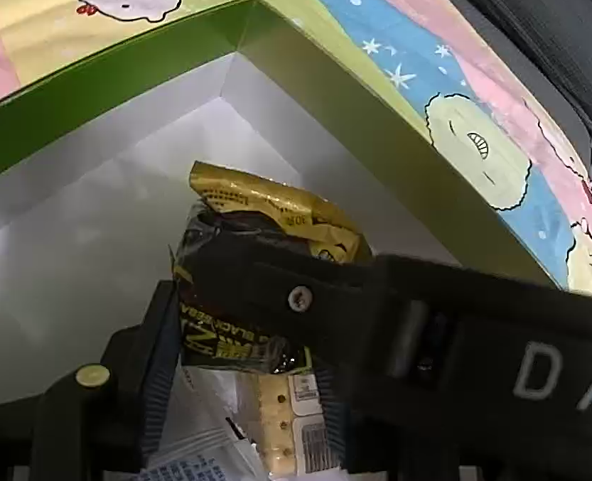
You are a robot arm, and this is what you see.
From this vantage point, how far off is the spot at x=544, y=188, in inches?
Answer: 13.9 in.
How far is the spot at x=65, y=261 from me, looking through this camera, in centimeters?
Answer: 16.2 cm.
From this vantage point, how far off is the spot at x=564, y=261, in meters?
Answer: 0.322 m.
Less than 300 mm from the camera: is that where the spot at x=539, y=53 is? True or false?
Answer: False.
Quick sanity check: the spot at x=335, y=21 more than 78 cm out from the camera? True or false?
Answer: False.
